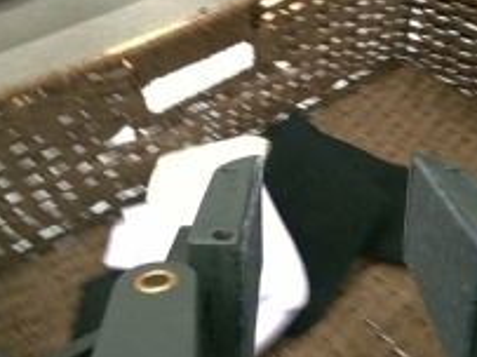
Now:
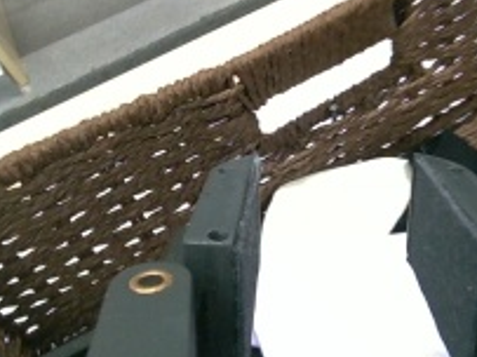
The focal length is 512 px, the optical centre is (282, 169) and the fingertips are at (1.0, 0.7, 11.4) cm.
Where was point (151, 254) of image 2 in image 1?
[55, 206]
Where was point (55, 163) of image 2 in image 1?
out of view
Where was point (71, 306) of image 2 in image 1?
out of view
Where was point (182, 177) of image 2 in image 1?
[81, 139]
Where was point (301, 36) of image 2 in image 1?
[178, 34]
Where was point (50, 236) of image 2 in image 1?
out of view
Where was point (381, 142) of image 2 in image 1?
[249, 125]
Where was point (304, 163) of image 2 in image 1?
[183, 137]
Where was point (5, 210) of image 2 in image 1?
out of view
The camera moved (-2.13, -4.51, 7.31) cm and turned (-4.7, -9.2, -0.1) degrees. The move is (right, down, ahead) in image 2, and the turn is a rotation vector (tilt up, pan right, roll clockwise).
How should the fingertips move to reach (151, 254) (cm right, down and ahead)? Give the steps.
In image 1: (55, 206)
Lens distortion: small
Corrected for the turn = (55, 206) rotated by (4.7, 9.2, 0.1) degrees = (148, 163)
Shift in y = 163 − 254 = -91 px
Pixels from centre = 163 − 169 = -6 px
Depth = (focal length × move down − pixels from centre × move ahead) ÷ shift = (512 × (-4.51) − (-6) × 7.31) ÷ (-91) = (-2309.12 − (-43.86)) ÷ (-91) = -2265.26 ÷ (-91) = 24.9 cm
Right of the camera = (x − centre x) × depth ÷ focal length = (151 − 282) × 24.9 ÷ 512 = -6.4 cm
Down from the camera = (y − centre y) × depth ÷ focal length = (254 − 169) × 24.9 ÷ 512 = 4.1 cm
From the fingertips = (right, down, depth) − fingertips = (-6.4, 4.1, 24.9) − (1.0, 0.7, 11.4) = (-7.4, 3.4, 13.5) cm
Is that point where the fingertips would close? no
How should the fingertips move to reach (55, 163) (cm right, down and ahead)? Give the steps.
In image 1: out of view, so can't triangulate
Estimated depth ≈ 19.6 cm
Right of the camera = (x − centre x) × depth ÷ focal length = (55 − 282) × 19.6 ÷ 512 = -8.7 cm
Down from the camera = (y − centre y) × depth ÷ focal length = (163 − 169) × 19.6 ÷ 512 = -0.2 cm
From the fingertips = (right, down, depth) − fingertips = (-8.7, -0.2, 19.6) − (1.0, 0.7, 11.4) = (-9.7, -0.9, 8.2) cm
Is that point where the fingertips would close? no
